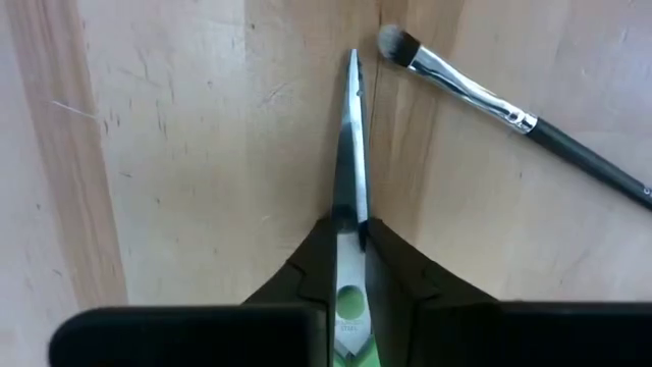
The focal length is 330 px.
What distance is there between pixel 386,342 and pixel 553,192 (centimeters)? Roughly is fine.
Approximately 6 centimeters.
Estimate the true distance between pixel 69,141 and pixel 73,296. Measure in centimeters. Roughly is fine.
Approximately 5 centimeters.
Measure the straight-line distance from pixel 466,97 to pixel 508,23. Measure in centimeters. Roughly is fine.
Approximately 2 centimeters.
